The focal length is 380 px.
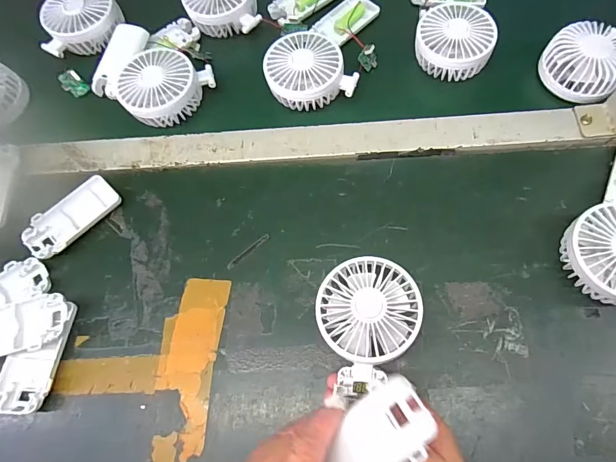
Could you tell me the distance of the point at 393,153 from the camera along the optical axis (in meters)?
0.410

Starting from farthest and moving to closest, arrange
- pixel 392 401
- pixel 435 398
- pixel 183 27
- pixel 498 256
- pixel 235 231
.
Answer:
pixel 183 27 > pixel 235 231 > pixel 498 256 > pixel 435 398 > pixel 392 401

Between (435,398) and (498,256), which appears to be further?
(498,256)

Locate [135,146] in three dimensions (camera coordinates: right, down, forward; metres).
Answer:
(-0.192, -0.097, 0.452)

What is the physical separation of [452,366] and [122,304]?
316 millimetres

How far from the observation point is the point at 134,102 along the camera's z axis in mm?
432

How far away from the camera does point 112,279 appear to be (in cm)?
40.2

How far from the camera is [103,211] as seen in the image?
1.380 feet

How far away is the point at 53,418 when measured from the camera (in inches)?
14.36

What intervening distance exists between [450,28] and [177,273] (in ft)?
1.295

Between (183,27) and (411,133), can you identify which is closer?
(411,133)

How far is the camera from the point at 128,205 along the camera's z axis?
1.411 ft

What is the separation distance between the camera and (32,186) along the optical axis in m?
0.444

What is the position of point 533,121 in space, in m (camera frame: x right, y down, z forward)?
(0.246, -0.119, 0.389)

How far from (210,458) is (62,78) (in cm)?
45.2

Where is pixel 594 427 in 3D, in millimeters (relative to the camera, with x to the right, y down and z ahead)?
(234, 161, 294)

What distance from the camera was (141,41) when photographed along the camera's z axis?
1.598 ft

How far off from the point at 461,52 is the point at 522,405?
35.5 cm

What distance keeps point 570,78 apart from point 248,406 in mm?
464

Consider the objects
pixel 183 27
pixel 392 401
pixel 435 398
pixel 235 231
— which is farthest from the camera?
pixel 183 27

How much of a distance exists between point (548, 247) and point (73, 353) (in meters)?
0.459

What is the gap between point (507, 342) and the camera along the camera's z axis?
1.077 ft
